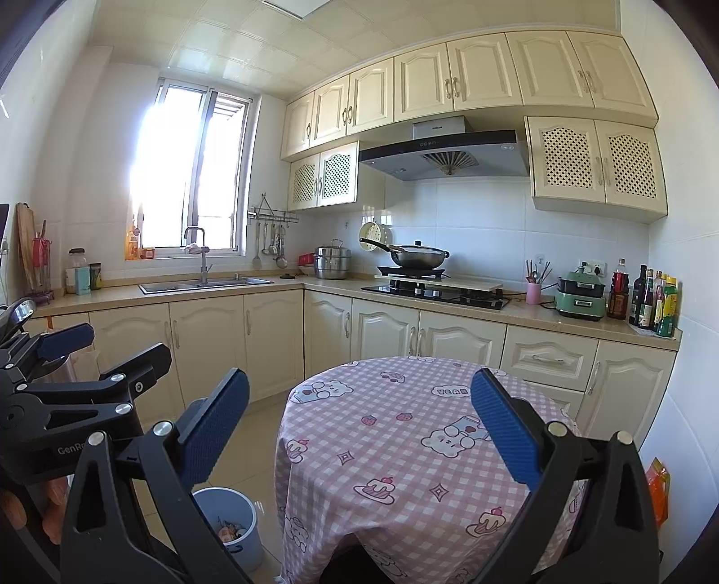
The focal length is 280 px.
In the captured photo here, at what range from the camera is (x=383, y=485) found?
0.294 meters

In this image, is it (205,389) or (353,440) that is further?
(205,389)

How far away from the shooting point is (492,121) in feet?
3.813

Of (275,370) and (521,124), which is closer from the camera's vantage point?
(521,124)

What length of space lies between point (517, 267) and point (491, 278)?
0.565ft

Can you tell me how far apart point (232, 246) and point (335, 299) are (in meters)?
1.071

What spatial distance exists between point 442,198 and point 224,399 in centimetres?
184.2

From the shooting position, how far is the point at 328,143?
1779 millimetres

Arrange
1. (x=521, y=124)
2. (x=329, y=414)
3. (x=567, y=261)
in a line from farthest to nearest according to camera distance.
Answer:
(x=567, y=261) > (x=521, y=124) > (x=329, y=414)

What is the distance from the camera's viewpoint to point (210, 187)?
1.824 metres

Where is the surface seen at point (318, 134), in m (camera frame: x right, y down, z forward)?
(-0.292, -1.159, 1.792)

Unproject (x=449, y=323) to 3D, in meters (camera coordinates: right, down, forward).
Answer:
(0.393, 0.135, 1.158)

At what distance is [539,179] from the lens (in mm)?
1038

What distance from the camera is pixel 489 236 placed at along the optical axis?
4.994 feet

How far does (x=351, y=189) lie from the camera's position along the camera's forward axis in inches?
70.36

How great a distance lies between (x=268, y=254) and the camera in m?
2.153

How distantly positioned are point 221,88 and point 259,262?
1542 mm
